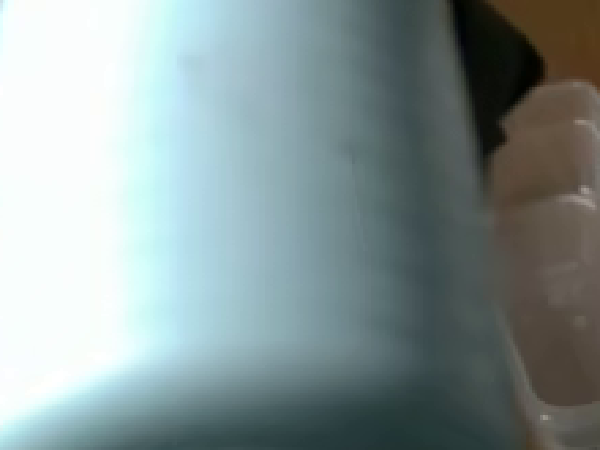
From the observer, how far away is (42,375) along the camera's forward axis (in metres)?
0.08

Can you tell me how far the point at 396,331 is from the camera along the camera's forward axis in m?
0.08

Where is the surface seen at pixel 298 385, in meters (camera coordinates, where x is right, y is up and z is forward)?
(0.000, -0.014, 0.078)

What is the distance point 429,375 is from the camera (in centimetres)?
8.3

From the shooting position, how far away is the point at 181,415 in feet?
0.26

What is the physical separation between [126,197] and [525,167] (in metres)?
0.66

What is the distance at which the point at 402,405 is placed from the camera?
0.08 meters

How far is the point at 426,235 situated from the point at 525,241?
0.62 m

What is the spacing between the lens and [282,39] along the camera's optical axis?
0.10m

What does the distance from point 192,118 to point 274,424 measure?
1.31 inches

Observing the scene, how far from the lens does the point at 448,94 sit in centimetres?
11.5

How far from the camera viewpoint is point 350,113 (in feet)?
0.32

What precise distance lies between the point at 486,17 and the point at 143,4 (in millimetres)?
99

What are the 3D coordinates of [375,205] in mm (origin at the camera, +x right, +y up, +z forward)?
(8, 2, 91)

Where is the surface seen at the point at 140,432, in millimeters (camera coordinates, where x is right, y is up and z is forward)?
(-13, -17, 78)

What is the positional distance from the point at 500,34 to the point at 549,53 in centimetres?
78.7

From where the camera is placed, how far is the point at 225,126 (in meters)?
0.09
